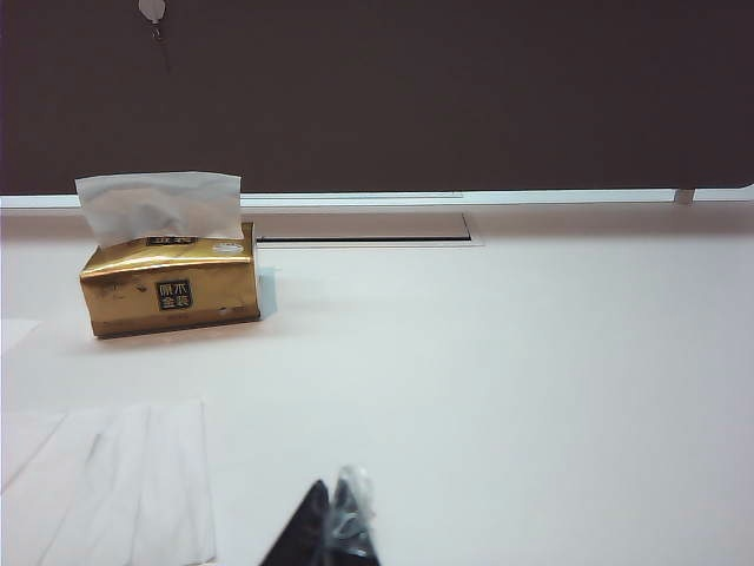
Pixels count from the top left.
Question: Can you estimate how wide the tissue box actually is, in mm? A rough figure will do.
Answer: 78 millimetres

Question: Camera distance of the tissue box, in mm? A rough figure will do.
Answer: 444 millimetres

